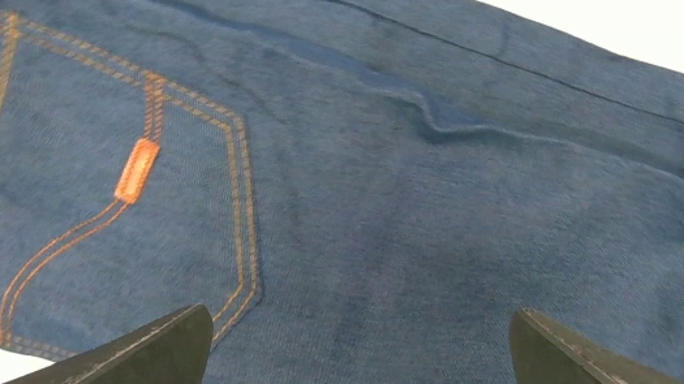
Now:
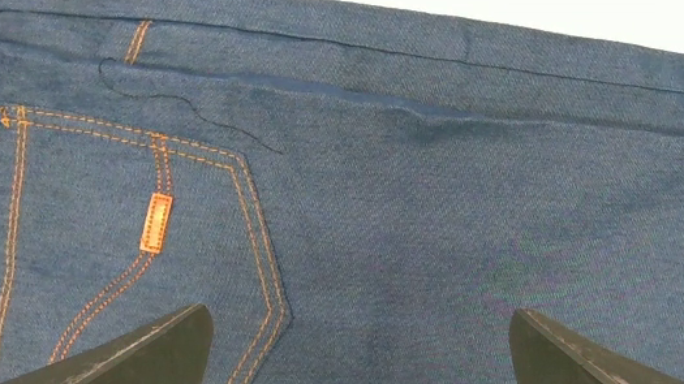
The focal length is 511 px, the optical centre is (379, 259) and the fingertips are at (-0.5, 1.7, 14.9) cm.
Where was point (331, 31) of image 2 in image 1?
out of view
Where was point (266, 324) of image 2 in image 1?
[234, 298]
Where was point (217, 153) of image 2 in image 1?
[215, 108]
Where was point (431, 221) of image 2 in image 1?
[422, 225]
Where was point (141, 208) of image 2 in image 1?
[123, 152]
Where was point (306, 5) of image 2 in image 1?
out of view
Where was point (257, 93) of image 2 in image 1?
[271, 53]
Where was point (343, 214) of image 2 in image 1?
[335, 199]
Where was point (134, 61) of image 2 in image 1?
out of view
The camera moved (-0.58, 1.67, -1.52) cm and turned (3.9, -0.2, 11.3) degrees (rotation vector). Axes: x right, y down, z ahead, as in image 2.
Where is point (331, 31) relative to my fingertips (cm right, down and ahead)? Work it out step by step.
In image 1: out of view, so can't triangulate
Estimated depth: about 27.6 cm
Right of the camera = (x - centre x) * depth / focal length = (331 - 379) * 27.6 / 511 = -2.6 cm
Down from the camera = (y - centre y) * depth / focal length = (31 - 259) * 27.6 / 511 = -12.3 cm
From the fingertips = (right, down, depth) - fingertips = (-2.6, -12.3, 27.6) - (-0.5, 1.7, 14.9) = (-2.1, -14.0, 12.7) cm
Would the fingertips close on that exact spot? no
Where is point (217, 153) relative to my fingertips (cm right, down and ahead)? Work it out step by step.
In image 1: (215, 108)
Lens distortion: small
Without the rotation = (215, 108) rotated by (-3.9, 0.2, -11.3) degrees = (197, 179)
Shift in y = 179 - 153 = 26 px
Pixels from centre = 179 - 259 = -80 px
Depth = (focal length * move down - pixels from centre * move ahead) / shift = (511 * 1.67 - (-80) * (-1.52)) / 26 = (853.37 - 121.6) / 26 = 731.77 / 26 = 28.1 cm
Right of the camera = (x - centre x) * depth / focal length = (217 - 379) * 28.1 / 511 = -8.9 cm
Down from the camera = (y - centre y) * depth / focal length = (153 - 259) * 28.1 / 511 = -5.8 cm
From the fingertips = (right, down, depth) - fingertips = (-8.9, -5.8, 28.1) - (-0.5, 1.7, 14.9) = (-8.4, -7.5, 13.2) cm
Would the fingertips close on that exact spot? no
